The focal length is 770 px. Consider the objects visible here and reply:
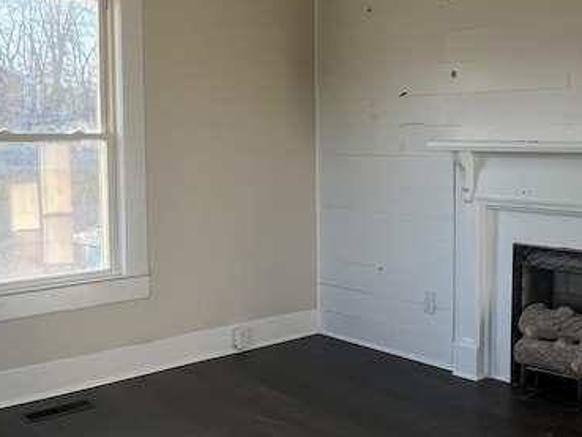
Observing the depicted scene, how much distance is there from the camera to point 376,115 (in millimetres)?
4807

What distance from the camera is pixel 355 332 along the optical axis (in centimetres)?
508

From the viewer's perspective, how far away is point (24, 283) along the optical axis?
13.7 feet

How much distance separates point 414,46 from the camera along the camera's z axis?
4.53 metres

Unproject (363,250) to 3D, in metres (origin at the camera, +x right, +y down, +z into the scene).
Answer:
(0.47, 0.20, 4.99)

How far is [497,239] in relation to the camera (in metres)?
4.16

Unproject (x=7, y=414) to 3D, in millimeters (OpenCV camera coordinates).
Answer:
(-1385, 957, 3969)

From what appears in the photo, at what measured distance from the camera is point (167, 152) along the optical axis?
15.0 feet

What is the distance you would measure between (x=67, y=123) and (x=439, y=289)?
2294 millimetres

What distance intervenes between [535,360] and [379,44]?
2129mm

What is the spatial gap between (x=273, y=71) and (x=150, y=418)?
7.61 feet

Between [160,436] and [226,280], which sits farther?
[226,280]

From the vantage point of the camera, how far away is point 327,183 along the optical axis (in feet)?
17.2

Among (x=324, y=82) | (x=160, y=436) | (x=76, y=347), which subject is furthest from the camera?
(x=324, y=82)

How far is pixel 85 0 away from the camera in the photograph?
14.1ft

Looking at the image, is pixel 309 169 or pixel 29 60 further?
pixel 309 169

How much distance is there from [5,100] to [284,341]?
2266 millimetres

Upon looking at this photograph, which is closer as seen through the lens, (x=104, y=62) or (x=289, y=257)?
(x=104, y=62)

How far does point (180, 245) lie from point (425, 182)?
151 centimetres

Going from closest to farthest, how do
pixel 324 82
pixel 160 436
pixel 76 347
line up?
pixel 160 436 → pixel 76 347 → pixel 324 82

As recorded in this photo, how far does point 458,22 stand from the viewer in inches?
168

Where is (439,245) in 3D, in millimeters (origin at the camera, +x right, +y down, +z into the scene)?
(873, 158, 4477)

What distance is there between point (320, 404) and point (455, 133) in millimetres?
1675
